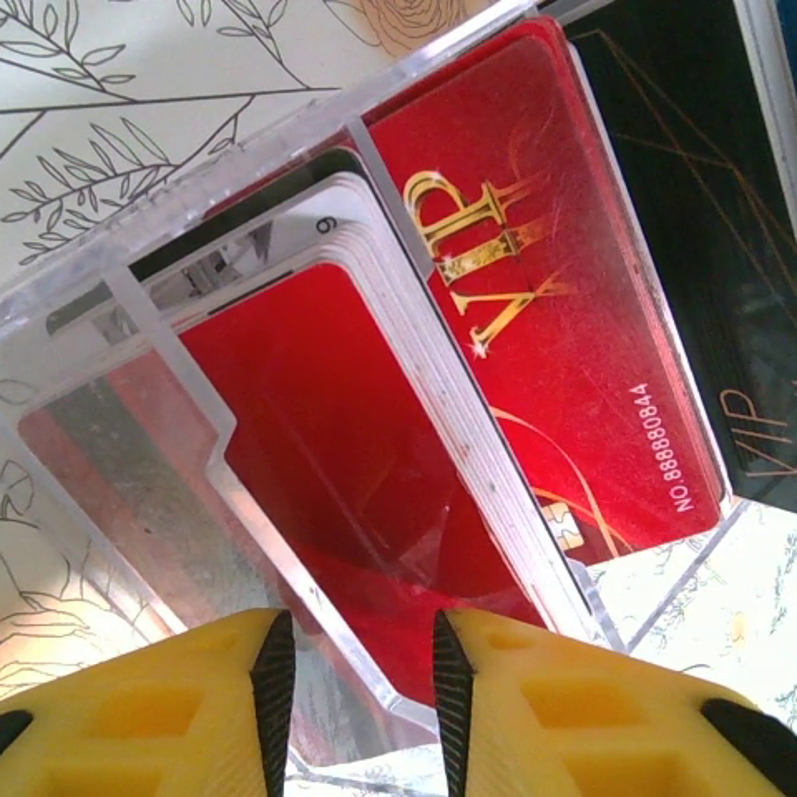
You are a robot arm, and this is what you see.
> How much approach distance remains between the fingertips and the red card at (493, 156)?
About 2.3 cm, forward only.
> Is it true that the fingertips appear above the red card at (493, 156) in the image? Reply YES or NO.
NO.
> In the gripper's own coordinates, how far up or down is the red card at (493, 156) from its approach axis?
The up/down move of the end effector in its own frame that lines it up with the red card at (493, 156) is 6.3 cm up.
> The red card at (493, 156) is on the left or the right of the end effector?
Hmm, right.
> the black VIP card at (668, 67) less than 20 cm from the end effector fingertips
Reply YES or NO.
YES
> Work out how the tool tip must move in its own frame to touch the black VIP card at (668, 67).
It's 3.7 cm right, 7.4 cm up and 1.9 cm forward in the gripper's frame.
